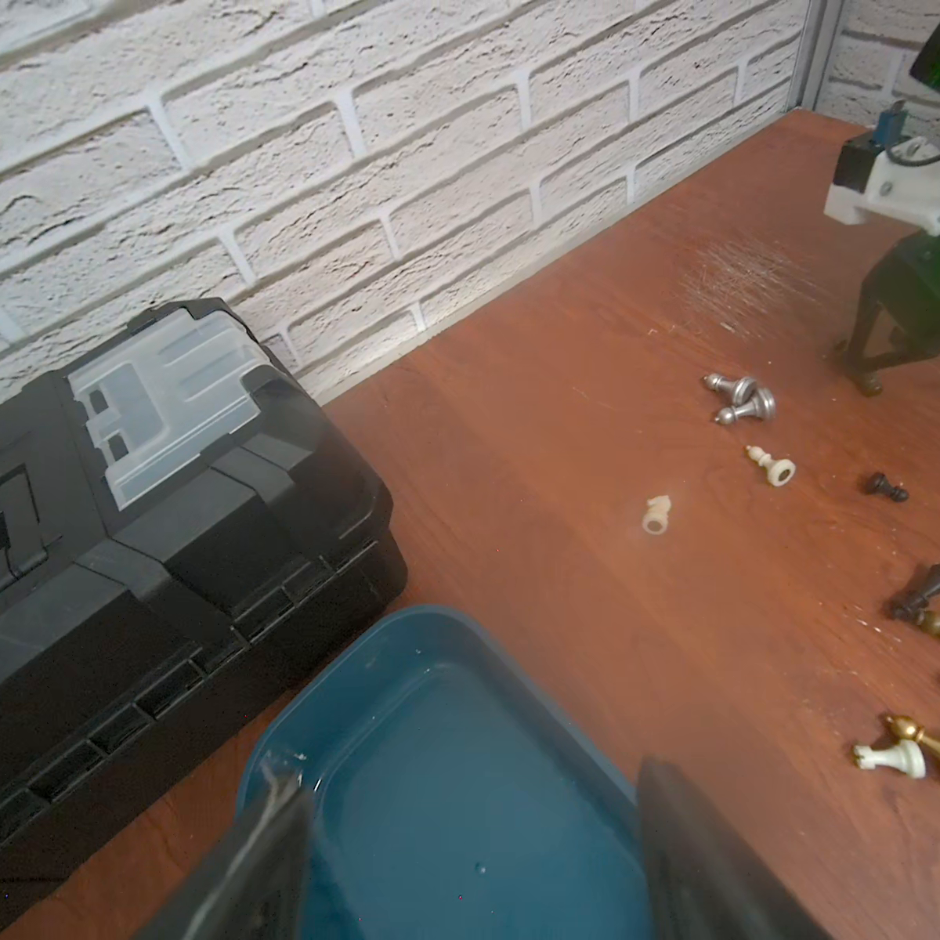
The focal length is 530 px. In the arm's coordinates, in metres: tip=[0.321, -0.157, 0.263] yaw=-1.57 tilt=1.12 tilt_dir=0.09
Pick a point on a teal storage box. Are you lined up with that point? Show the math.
Teal storage box: at (439, 732)
Going straight down, the gripper lands at: (568, 859)
Error right in the picture: about -0.076 m
Error up in the picture: about 0.065 m
Picture right, in the arm's axes = (cos(yaw), sin(yaw)) = (cos(-1.57), sin(-1.57)) = (0.001, -1.000)
Picture up, in the arm's axes = (-sin(yaw), cos(yaw)) = (1.000, 0.001)
Move = error right * picture right + error up * picture up = -0.076 * (0.001, -1.000) + 0.065 * (1.000, 0.001) = (0.065, 0.076) m
New position = tip + move = (0.321, -0.157) + (0.065, 0.076) = (0.386, -0.081) m
Length of the move = sqrt(0.065^2 + 0.076^2) = 0.100 m
Lined up (within 0.02 m)? 0.100 >= 0.02, so no
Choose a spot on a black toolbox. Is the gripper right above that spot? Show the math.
Black toolbox: at (5, 561)
Going straight down, the gripper lands at: (568, 859)
Error right in the picture: about -0.245 m
Error up in the picture: about 0.105 m
Picture right, in the arm's axes = (cos(yaw), sin(yaw)) = (cos(-1.57), sin(-1.57)) = (0.001, -1.000)
Picture up, in the arm's axes = (-sin(yaw), cos(yaw)) = (1.000, 0.001)
Move = error right * picture right + error up * picture up = -0.245 * (0.001, -1.000) + 0.105 * (1.000, 0.001) = (0.105, 0.245) m
New position = tip + move = (0.321, -0.157) + (0.105, 0.245) = (0.426, 0.088) m
Length of the move = sqrt(0.105^2 + 0.245^2) = 0.267 m
Lined up (within 0.02 m)? 0.267 >= 0.02, so no
